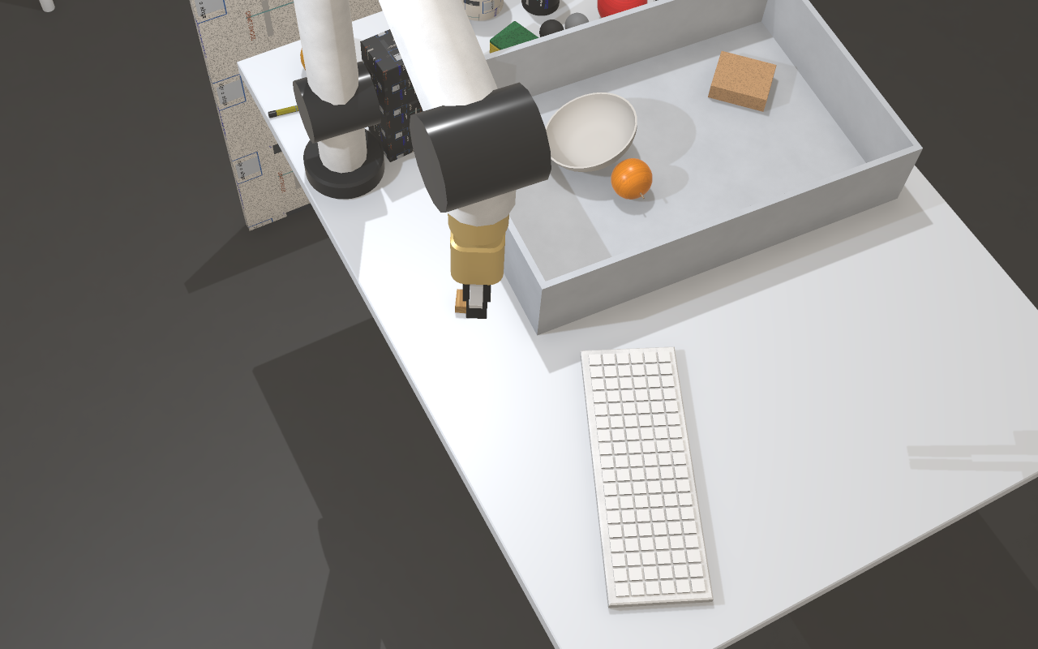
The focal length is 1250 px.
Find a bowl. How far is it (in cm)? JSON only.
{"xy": [591, 131], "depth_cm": 190.5}
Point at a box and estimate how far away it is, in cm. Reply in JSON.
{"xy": [742, 81], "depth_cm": 194.6}
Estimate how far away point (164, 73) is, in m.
2.85
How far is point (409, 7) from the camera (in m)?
1.09
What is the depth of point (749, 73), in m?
1.96
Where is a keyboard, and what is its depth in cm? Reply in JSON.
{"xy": [644, 479], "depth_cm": 161.4}
